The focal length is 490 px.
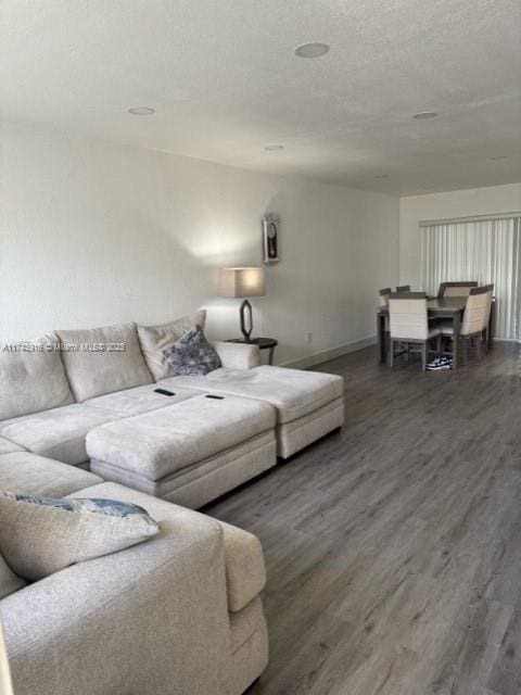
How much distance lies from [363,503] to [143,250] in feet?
9.27

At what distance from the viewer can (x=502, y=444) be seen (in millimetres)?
3600

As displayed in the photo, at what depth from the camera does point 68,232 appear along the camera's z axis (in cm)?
375

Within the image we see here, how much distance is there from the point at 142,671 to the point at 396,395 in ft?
13.6

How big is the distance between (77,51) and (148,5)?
568 millimetres

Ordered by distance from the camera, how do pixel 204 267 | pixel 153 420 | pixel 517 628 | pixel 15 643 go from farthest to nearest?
pixel 204 267
pixel 153 420
pixel 517 628
pixel 15 643

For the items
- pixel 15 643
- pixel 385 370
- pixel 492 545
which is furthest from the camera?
pixel 385 370

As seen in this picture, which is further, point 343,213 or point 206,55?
point 343,213

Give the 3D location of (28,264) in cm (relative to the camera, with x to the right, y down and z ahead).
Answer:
(-168, -60, 351)

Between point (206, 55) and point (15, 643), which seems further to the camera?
point (206, 55)

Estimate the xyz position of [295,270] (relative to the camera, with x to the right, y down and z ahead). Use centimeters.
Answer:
(45, -97, 614)

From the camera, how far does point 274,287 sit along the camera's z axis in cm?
582

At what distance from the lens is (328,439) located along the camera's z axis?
3.86m

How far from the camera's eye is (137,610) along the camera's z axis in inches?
47.1

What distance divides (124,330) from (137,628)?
297 cm

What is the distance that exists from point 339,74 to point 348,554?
2.56 meters

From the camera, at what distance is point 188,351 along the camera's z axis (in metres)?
4.08

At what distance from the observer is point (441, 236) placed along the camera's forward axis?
8141 millimetres

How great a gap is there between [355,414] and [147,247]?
7.92ft

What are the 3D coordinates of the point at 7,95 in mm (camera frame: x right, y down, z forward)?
(-1497, -1490, 2865)

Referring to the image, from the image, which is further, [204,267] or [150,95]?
[204,267]

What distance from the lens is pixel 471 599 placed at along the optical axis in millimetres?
1977

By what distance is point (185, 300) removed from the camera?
4.74m
